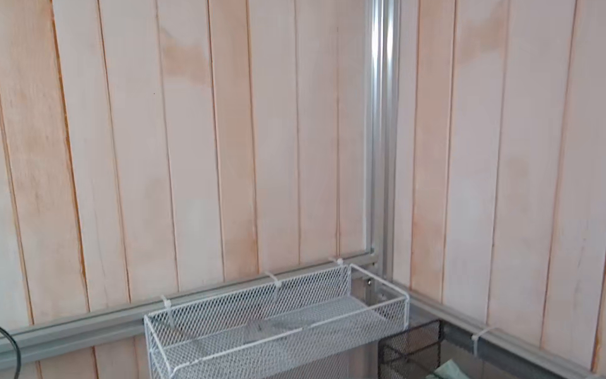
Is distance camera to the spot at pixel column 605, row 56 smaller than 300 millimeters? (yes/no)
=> No
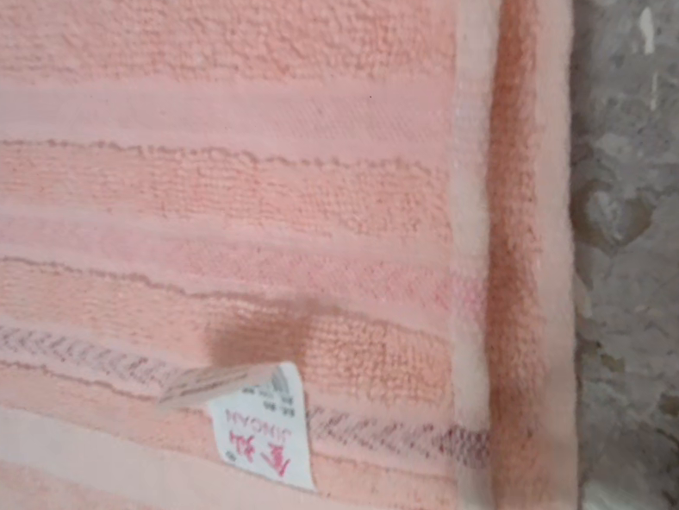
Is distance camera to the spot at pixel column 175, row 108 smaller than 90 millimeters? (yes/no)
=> No
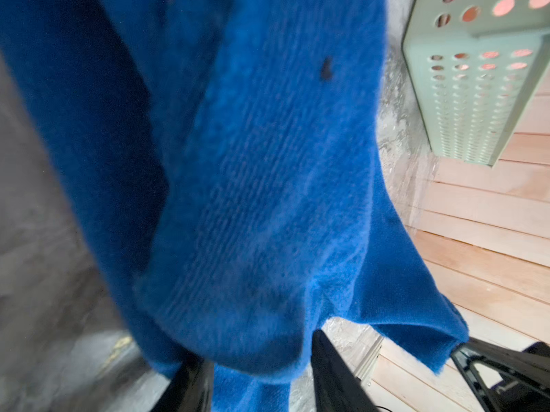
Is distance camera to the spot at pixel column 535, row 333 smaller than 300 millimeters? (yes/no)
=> No
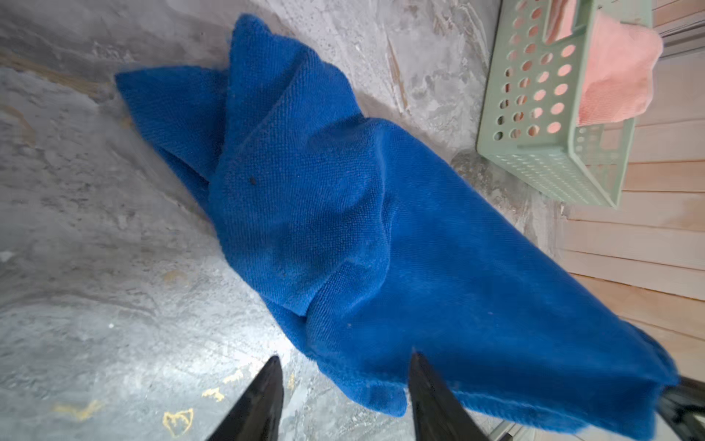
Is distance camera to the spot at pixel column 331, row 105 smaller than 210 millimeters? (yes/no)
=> Yes
